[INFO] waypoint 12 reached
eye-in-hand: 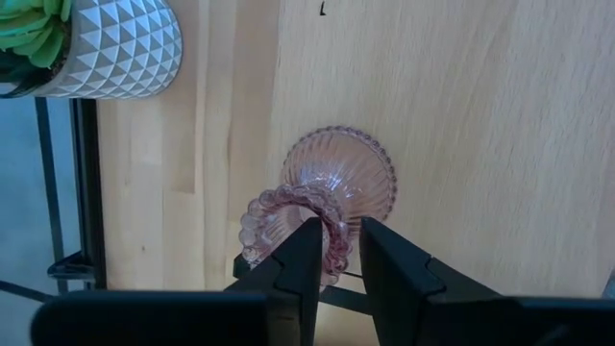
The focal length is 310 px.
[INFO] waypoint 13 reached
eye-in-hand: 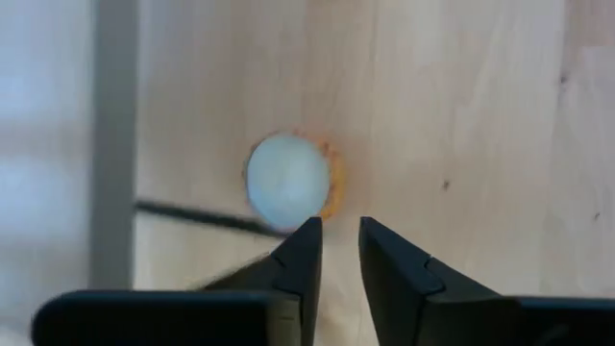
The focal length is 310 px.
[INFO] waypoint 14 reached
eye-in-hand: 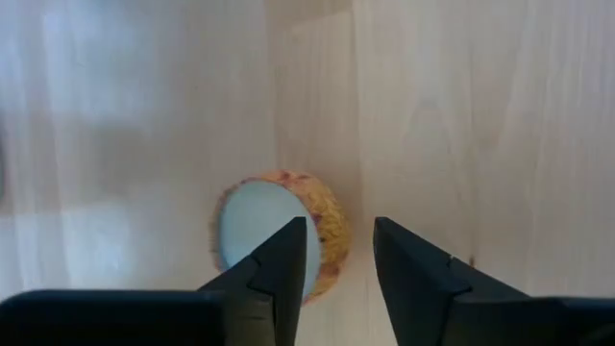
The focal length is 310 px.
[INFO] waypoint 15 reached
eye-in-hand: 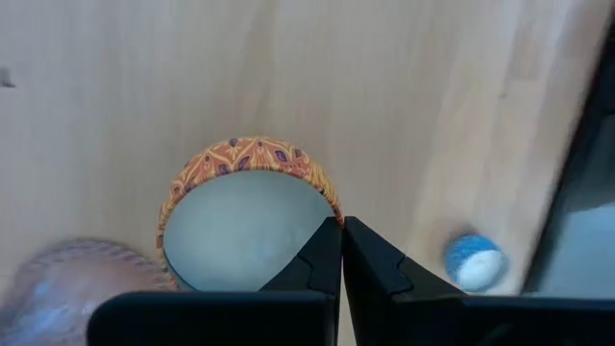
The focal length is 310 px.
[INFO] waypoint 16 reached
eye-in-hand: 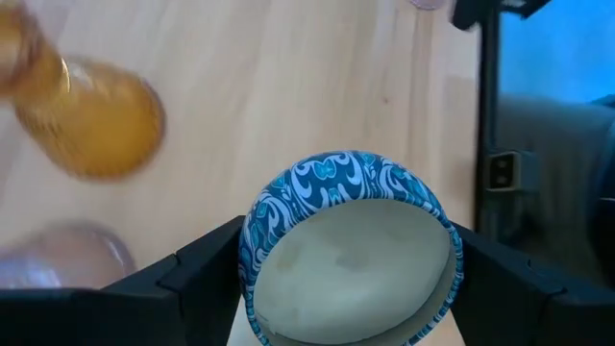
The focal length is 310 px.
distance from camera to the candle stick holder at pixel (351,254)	8.9 cm
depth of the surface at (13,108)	31.8 cm
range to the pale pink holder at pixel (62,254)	30.6 cm
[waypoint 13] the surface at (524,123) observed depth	16.1 cm
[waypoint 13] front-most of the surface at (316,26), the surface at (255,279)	the surface at (255,279)
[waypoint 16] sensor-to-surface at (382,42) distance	40.5 cm
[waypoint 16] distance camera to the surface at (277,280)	8.7 cm
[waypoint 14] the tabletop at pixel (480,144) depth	11.9 cm
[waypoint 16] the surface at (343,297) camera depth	9.4 cm
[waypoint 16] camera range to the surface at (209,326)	7.4 cm
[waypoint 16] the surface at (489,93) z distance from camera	41.8 cm
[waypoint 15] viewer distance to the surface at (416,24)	26.1 cm
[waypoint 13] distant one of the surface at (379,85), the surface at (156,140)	the surface at (156,140)
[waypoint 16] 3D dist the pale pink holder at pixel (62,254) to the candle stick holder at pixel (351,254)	34.2 cm
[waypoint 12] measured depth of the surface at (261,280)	6.2 cm
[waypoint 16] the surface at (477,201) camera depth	39.4 cm
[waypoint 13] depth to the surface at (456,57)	17.1 cm
